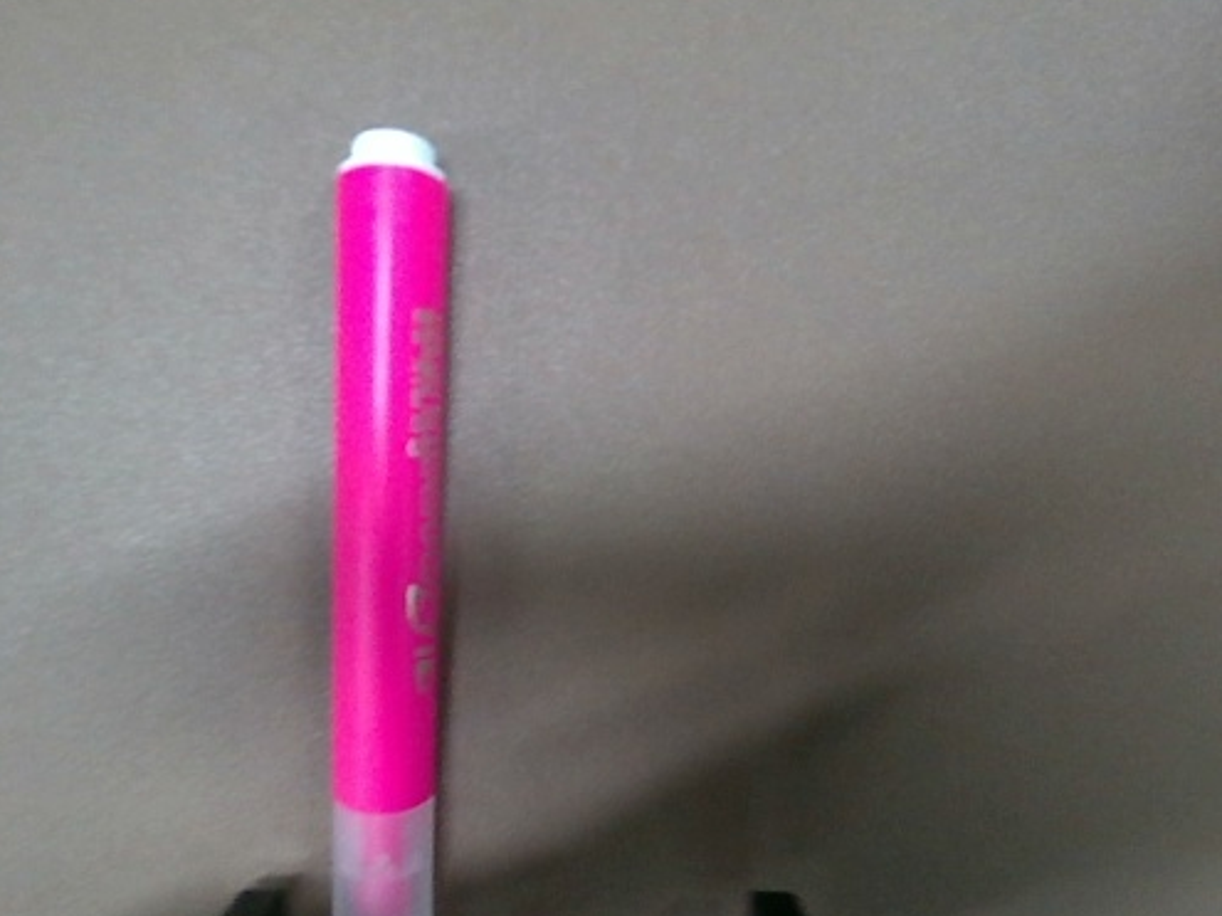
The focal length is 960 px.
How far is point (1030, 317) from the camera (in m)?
0.152
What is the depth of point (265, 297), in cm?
14.0
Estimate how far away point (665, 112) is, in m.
0.143
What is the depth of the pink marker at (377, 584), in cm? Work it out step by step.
Actual size ≈ 1.5 cm
Endpoints: (334, 584), (440, 585)
Size in pixels = √((440 - 334)² + (585 - 584)²) = 106 px
Depth = focal length × actual size / size in pixels = 960 × 1.5 / 106 = 13.6 cm
